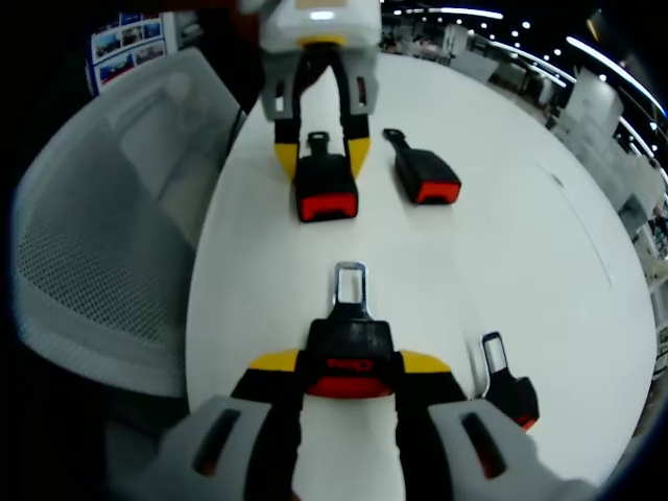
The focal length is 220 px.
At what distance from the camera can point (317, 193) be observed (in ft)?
0.545

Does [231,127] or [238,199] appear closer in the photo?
[238,199]

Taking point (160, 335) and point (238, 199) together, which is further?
point (238, 199)

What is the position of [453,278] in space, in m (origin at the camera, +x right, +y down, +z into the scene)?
(0.090, 0.017, 0.160)

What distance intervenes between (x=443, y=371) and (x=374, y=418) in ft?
0.203

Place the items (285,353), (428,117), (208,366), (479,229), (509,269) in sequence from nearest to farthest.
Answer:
(285,353), (208,366), (509,269), (479,229), (428,117)

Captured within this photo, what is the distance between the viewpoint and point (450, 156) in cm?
25.7

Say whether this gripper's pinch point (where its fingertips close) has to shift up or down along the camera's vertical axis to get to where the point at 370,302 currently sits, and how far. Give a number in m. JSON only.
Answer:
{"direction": "up", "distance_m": 0.030}

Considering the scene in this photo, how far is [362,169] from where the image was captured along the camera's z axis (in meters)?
0.226

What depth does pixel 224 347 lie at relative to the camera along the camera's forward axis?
0.128 meters

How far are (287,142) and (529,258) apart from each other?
268mm

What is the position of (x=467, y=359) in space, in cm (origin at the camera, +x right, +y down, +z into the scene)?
(8.9, 7.3, 12.5)

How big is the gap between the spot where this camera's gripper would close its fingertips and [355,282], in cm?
5.4

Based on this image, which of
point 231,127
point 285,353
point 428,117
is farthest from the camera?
point 428,117

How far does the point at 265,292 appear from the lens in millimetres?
151

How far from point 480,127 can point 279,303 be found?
504 millimetres

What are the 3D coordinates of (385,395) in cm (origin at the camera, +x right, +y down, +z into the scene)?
(2.5, 7.6, 10.2)

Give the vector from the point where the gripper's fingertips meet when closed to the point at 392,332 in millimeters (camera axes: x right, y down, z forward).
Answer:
(30, -11, 12)

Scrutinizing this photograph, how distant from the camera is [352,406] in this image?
0.112m

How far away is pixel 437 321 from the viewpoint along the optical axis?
141 mm

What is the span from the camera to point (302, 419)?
106 mm

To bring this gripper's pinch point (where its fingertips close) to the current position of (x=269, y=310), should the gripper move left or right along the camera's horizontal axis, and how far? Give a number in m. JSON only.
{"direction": "left", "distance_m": 0.053}

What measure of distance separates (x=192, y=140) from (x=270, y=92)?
0.150 m

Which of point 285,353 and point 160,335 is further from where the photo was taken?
point 160,335

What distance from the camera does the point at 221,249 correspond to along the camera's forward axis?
0.169 metres

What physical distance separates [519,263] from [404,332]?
14.6 cm

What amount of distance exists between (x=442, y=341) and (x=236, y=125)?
16.52 inches
